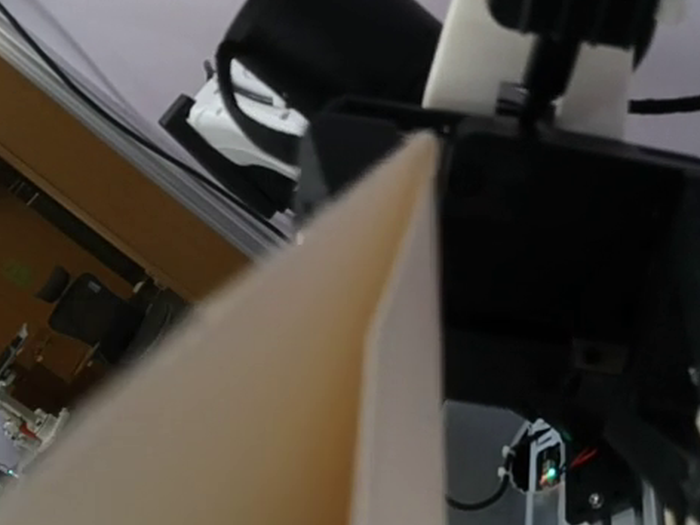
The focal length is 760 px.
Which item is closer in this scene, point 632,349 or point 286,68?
point 632,349

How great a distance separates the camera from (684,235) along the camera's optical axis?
0.149 meters

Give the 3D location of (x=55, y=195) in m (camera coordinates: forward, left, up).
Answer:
(1.667, 0.674, 0.154)

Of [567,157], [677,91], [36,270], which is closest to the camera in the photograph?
[567,157]

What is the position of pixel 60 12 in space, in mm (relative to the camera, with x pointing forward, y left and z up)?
(742, 304, 260)

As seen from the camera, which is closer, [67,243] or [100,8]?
[100,8]

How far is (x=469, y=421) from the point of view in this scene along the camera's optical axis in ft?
2.693

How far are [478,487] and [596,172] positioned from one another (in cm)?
62.6

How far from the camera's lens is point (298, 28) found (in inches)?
9.07

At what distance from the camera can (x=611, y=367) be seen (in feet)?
0.567

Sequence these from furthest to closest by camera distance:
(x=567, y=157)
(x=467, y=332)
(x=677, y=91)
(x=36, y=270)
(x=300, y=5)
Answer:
(x=36, y=270), (x=677, y=91), (x=300, y=5), (x=467, y=332), (x=567, y=157)

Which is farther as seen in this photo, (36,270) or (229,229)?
(36,270)

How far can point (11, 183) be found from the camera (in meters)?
6.152

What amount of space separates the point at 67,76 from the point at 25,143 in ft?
3.060

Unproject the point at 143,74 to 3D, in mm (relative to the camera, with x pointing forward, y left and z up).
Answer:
(772, 219, 198)

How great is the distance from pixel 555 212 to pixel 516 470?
58.7 centimetres

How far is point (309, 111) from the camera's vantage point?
0.817 ft

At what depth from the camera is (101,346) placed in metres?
5.085

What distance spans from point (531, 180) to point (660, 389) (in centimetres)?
5.4

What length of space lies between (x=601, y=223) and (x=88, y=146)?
5.203ft

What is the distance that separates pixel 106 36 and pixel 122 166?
2.990 feet

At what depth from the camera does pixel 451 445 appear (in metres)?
0.816

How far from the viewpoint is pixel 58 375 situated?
19.214 ft
